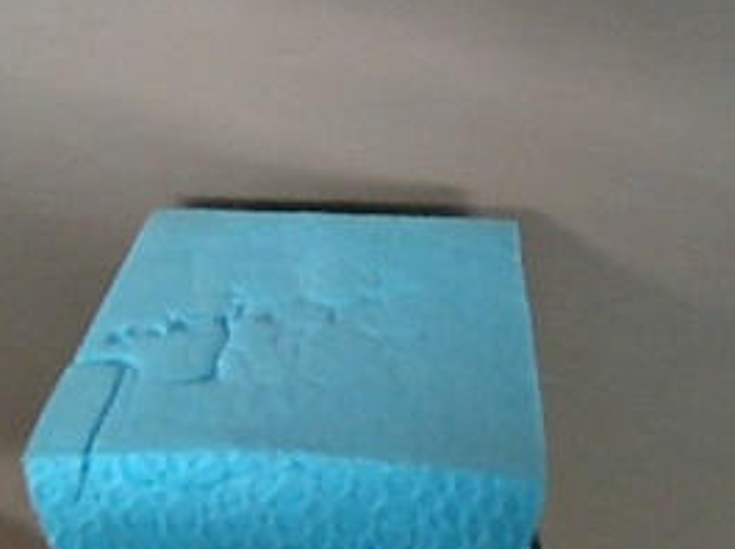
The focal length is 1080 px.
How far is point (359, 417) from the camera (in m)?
0.13
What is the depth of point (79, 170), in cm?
18.4
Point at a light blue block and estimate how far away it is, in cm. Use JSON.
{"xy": [284, 461], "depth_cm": 12.0}
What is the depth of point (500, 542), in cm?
12.3
